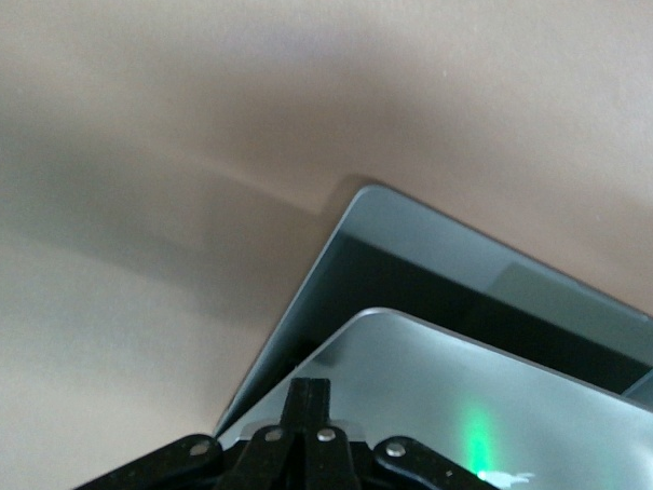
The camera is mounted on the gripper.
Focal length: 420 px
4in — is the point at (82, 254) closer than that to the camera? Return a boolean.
False
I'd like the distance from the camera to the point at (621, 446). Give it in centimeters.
That's 19.9cm.
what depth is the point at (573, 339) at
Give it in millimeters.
Estimated at 235mm.
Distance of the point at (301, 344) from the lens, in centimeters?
Depth: 22.8cm.
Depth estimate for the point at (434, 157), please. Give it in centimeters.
Depth: 17.8cm.
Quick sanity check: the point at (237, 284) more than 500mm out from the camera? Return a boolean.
False
